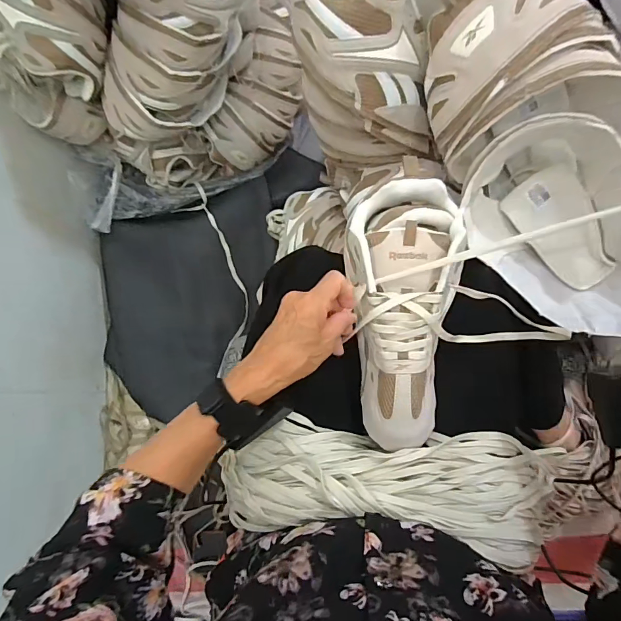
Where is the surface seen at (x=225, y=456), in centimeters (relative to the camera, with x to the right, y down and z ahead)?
(-9.1, 16.6, 44.4)

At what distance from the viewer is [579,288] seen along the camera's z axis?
0.432 m

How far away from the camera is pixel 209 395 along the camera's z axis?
1.097 feet

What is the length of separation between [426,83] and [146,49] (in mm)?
397

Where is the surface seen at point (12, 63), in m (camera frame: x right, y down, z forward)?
(-0.403, -0.332, 0.658)

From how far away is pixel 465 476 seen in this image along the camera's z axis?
0.365m

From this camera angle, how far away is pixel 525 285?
43.3cm

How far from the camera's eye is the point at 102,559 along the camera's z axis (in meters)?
0.272

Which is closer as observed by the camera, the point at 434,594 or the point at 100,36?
the point at 434,594

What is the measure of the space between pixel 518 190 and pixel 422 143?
5.37 inches

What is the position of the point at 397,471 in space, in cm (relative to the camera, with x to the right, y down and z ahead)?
(9.1, 16.6, 38.8)

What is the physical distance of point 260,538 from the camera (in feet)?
1.305

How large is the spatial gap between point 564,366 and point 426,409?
39.9cm

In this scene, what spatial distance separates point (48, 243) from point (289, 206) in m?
0.409

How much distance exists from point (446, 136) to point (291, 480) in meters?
0.406

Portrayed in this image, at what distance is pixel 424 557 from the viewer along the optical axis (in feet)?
0.961

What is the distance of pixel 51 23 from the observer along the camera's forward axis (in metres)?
0.596

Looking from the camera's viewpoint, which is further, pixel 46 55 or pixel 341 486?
pixel 46 55

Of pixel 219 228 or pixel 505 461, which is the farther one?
pixel 219 228

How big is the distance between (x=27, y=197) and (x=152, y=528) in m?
0.626

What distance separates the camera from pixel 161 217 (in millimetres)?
795

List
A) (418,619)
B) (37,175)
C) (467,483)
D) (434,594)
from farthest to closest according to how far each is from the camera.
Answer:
(37,175)
(467,483)
(434,594)
(418,619)

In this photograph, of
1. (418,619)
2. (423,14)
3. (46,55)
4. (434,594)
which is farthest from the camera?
(46,55)
